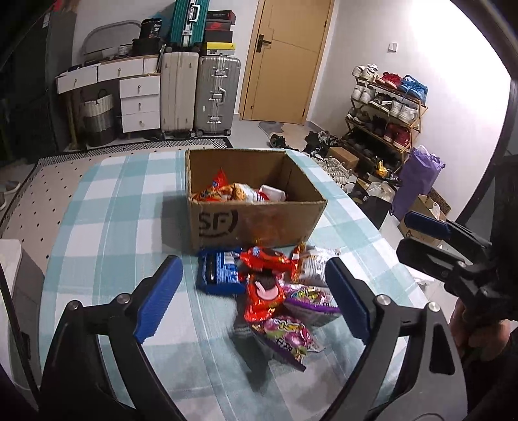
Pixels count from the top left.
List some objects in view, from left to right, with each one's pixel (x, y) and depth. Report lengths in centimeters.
white drawer desk: [139, 83]; 116.6 cm
silver suitcase: [179, 70]; 122.1 cm
red snack bag: [211, 193]; 31.1 cm
silver suitcase: [218, 76]; 136.2 cm
blue snack package: [219, 274]; 24.8 cm
brown cardboard box: [231, 223]; 26.4 cm
red snack bag: [257, 258]; 25.7 cm
red snack bag: [265, 294]; 23.1 cm
purple snack bag: [287, 337]; 16.9 cm
purple snack bag: [314, 305]; 20.5 cm
brown cardboard box: [349, 161]; 145.8 cm
red shoe: [391, 132]; 121.4 cm
red shoe: [393, 81]; 106.6 cm
red shoe: [402, 140]; 115.1 cm
purple plastic bag: [418, 176]; 103.6 cm

